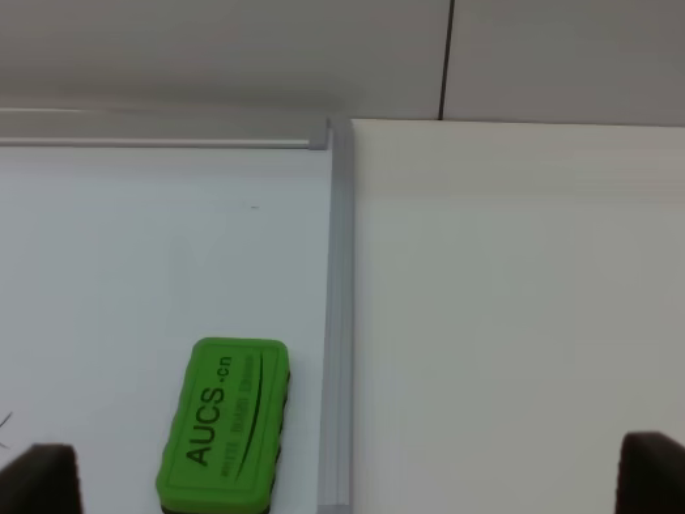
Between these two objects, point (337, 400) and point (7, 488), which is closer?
point (7, 488)

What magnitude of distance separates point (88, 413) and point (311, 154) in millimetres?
259

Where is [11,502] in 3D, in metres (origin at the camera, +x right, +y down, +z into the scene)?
(-0.040, 0.029, 0.095)

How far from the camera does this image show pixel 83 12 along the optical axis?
60.0 centimetres

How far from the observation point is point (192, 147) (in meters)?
0.62

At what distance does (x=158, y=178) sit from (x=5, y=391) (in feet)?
0.65

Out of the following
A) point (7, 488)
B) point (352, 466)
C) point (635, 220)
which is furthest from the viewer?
point (635, 220)

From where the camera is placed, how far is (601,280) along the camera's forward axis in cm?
51.5

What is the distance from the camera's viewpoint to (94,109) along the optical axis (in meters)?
0.66

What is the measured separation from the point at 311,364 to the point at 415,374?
6.1 cm

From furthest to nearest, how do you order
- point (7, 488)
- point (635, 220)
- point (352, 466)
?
point (635, 220) > point (352, 466) > point (7, 488)

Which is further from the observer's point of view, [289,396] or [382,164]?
[382,164]

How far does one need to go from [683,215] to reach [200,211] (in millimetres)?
335

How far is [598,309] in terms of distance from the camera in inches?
19.63

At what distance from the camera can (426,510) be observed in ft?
1.33

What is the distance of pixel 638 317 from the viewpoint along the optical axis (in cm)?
49.3

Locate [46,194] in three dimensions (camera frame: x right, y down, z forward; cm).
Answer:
(-21.6, -4.6, 58.2)

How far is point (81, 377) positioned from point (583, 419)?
0.29m

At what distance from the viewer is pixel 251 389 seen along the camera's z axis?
437 mm

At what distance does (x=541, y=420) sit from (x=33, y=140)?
43.4cm

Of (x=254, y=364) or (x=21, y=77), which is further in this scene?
(x=21, y=77)

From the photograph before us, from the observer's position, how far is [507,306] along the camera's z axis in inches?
19.69

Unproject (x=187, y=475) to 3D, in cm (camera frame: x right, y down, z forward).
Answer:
(-7.8, 11.0, 39.7)
